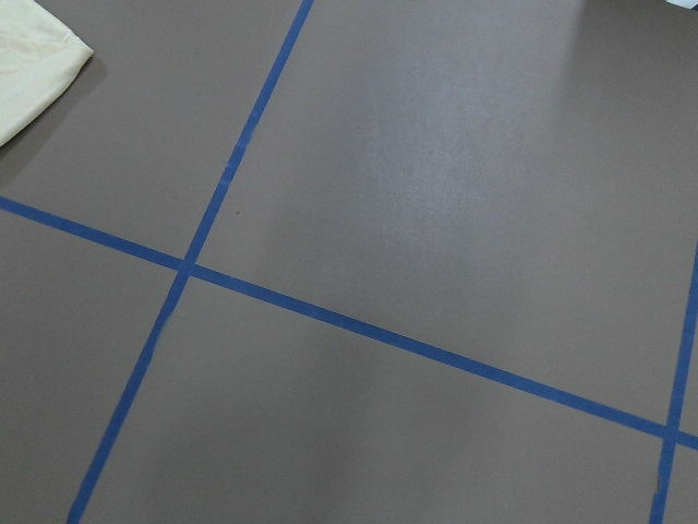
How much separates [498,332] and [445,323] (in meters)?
0.043

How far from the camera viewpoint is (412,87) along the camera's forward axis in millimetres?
454

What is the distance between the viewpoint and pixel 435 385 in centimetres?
38.9

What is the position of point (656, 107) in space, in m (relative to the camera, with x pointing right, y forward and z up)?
(0.279, 0.459, 0.139)

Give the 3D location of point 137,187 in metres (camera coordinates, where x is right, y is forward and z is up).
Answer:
(-0.177, 0.421, 0.061)

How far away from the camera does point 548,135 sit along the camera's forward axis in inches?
17.60

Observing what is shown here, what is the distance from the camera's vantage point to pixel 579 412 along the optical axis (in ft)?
1.273

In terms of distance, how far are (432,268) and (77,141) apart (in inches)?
12.53

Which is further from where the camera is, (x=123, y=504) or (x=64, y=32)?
(x=64, y=32)

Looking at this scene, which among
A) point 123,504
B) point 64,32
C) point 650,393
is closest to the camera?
point 123,504

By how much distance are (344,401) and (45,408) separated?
0.222 metres

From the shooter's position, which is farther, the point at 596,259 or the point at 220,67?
the point at 220,67

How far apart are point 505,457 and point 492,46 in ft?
1.177

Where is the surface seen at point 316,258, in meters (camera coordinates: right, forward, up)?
(-0.027, 0.411, 0.002)

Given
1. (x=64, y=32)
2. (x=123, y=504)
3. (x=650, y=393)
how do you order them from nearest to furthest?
(x=123, y=504) → (x=650, y=393) → (x=64, y=32)

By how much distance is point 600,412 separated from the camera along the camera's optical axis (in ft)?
1.275

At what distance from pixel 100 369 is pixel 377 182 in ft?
0.865

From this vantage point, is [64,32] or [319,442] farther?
[64,32]

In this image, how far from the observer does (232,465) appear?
1.209ft

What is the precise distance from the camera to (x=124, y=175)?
42.3 centimetres

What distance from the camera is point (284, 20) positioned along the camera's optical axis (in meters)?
0.467

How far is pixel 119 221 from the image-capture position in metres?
0.412

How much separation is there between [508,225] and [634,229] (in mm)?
108
